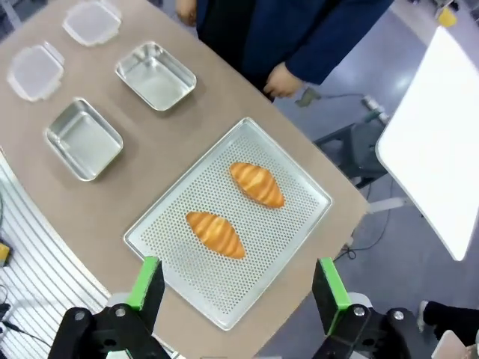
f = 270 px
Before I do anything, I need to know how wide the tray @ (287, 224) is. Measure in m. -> 0.410
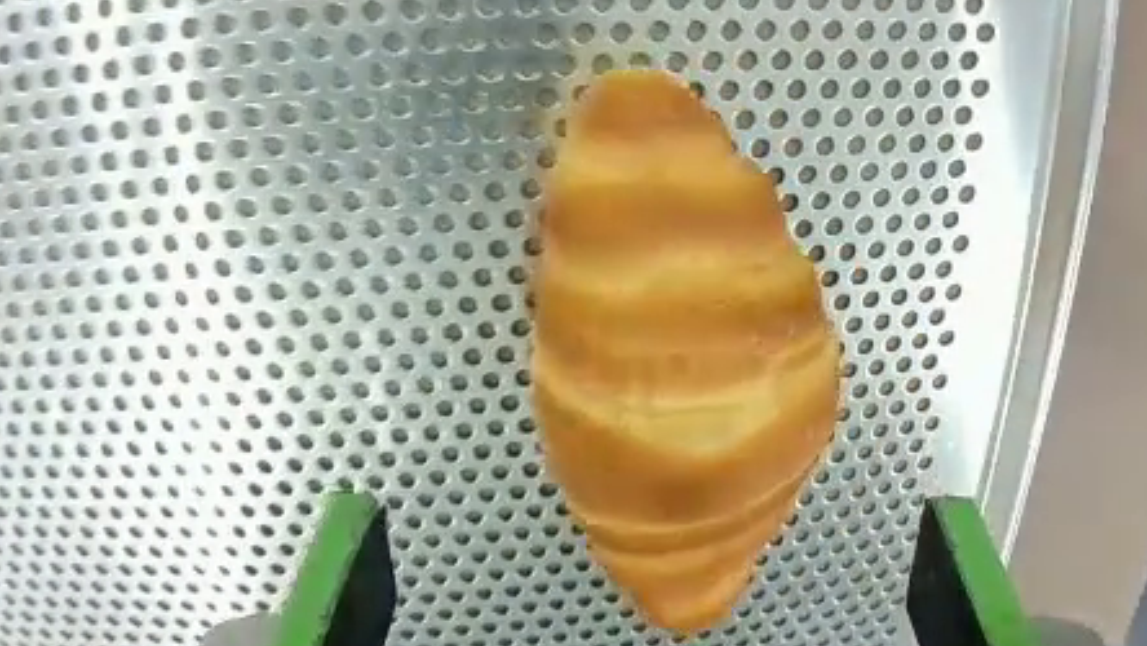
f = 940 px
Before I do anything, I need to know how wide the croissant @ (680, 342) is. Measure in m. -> 0.066
